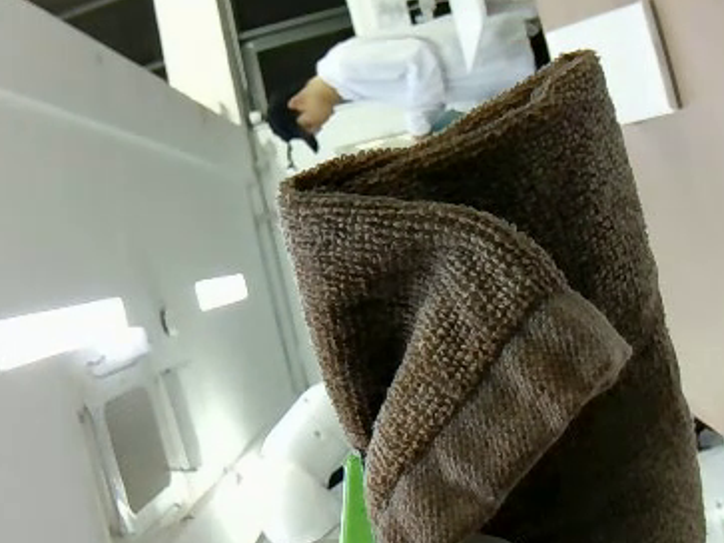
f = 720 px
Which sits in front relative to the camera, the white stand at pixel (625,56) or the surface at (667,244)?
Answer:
the white stand at pixel (625,56)
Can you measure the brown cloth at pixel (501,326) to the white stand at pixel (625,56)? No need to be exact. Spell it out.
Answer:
sixty-two centimetres
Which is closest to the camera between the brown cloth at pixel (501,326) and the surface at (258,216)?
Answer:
the brown cloth at pixel (501,326)
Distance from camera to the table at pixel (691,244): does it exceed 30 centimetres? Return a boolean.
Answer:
true
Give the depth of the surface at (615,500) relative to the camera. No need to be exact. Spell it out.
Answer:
fourteen centimetres
